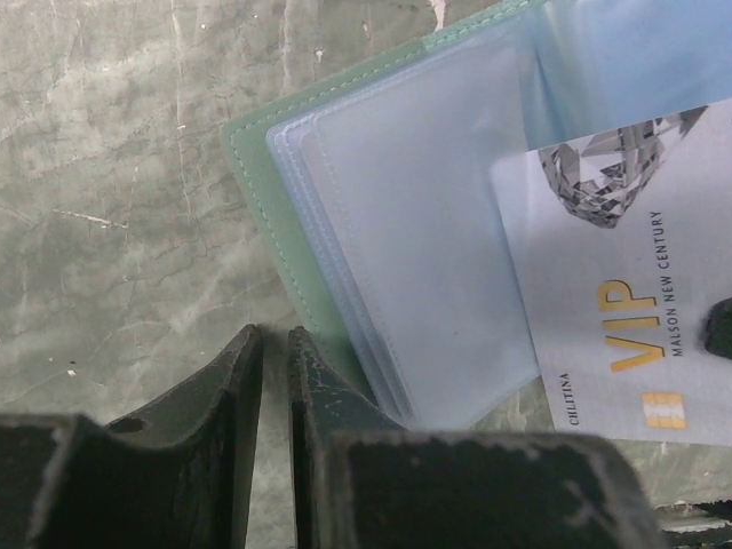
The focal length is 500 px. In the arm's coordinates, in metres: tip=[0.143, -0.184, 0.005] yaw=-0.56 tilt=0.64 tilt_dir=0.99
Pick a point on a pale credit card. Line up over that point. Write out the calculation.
Pale credit card: pixel (641, 205)
Where the gripper would land: (274, 332)
Gap right in the picture ~ 0.084 m
Gap up in the picture ~ 0.043 m
Picture right, in the arm's axes = (cos(yaw), sin(yaw)) = (cos(-0.56), sin(-0.56)) = (0.847, -0.531)
Picture up, in the arm's axes = (-sin(yaw), cos(yaw)) = (0.531, 0.847)
Move = gap right * picture right + gap up * picture up = 0.084 * (0.847, -0.531) + 0.043 * (0.531, 0.847) = (0.094, -0.008) m
New position = tip + move = (0.143, -0.184) + (0.094, -0.008) = (0.237, -0.192) m
Length of the move = sqrt(0.094**2 + (-0.008)**2) = 0.094 m
Lined up already (within 0.02 m)? 0.094 >= 0.02, so no
